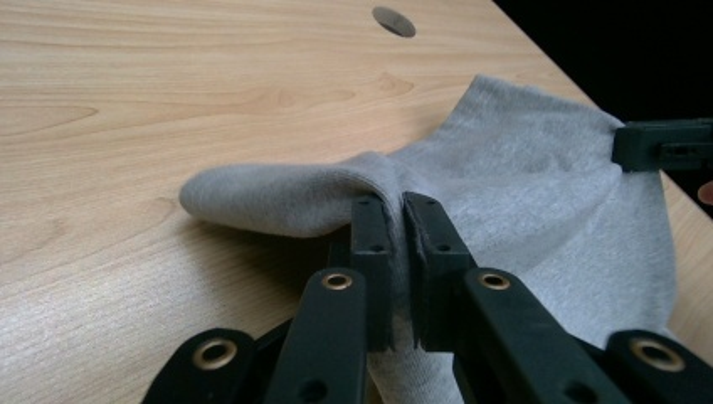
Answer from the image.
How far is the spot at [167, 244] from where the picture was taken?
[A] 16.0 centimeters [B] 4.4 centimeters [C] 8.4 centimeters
A
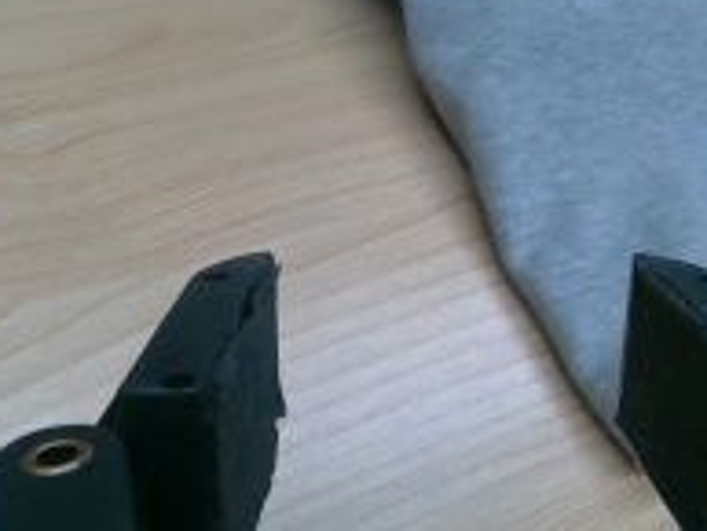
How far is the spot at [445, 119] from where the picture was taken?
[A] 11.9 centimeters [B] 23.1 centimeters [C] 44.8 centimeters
B
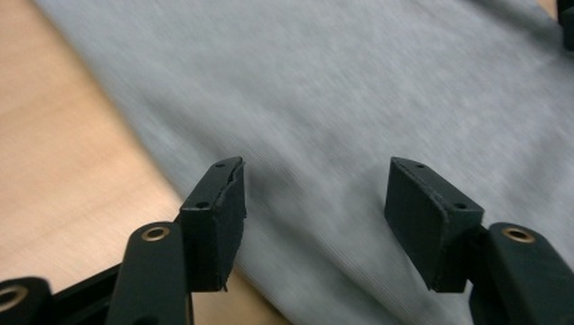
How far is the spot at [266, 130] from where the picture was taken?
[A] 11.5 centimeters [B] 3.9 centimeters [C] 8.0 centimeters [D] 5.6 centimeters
A
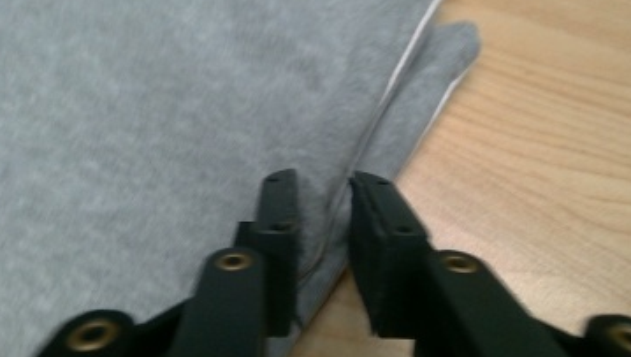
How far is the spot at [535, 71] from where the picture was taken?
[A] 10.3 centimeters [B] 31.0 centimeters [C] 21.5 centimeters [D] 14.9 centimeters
D
